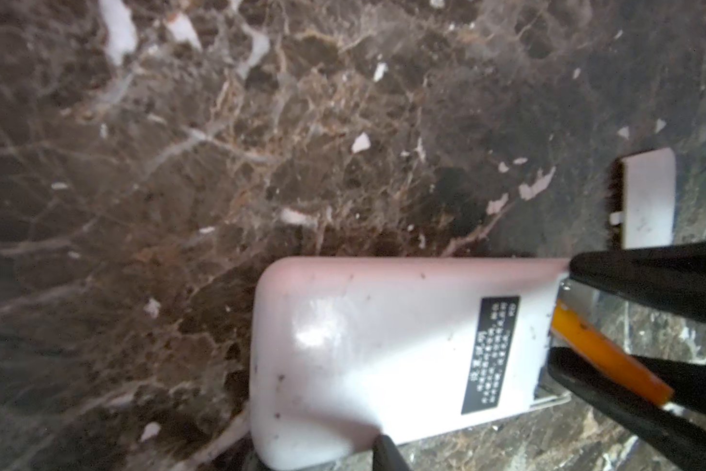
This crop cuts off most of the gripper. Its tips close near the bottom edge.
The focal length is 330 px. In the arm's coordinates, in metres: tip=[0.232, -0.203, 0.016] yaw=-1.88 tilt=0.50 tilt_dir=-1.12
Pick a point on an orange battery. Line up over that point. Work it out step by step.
Orange battery: pixel (601, 349)
Where the gripper would land: (308, 456)
Offset right in the picture: about 0.100 m
Offset up in the picture: about 0.022 m
Picture right, in the arm's axes = (cos(yaw), sin(yaw)) = (cos(-1.88), sin(-1.88)) = (-0.304, -0.953)
Picture up, in the arm's axes = (-sin(yaw), cos(yaw)) = (0.953, -0.304)
Move = offset right * picture right + offset up * picture up = 0.100 * (-0.304, -0.953) + 0.022 * (0.953, -0.304) = (-0.009, -0.102) m
Goal = tip + move = (0.232, -0.203) + (-0.009, -0.102) = (0.223, -0.305) m
Length of the move = sqrt((-0.009)^2 + (-0.102)^2) = 0.102 m
Lined up before the move (within 0.02 m)? 0.102 >= 0.02, so no
